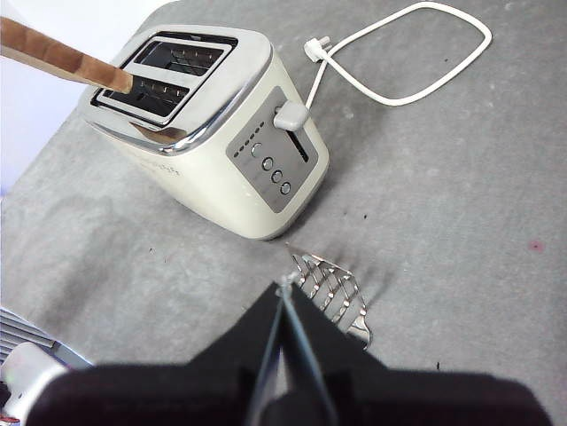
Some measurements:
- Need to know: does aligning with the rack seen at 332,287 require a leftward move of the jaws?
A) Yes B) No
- B)
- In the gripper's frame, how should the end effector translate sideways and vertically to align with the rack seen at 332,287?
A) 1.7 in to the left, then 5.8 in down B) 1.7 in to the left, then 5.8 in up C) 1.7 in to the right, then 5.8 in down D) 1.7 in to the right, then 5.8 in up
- C)
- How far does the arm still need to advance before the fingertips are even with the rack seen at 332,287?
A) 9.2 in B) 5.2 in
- A)
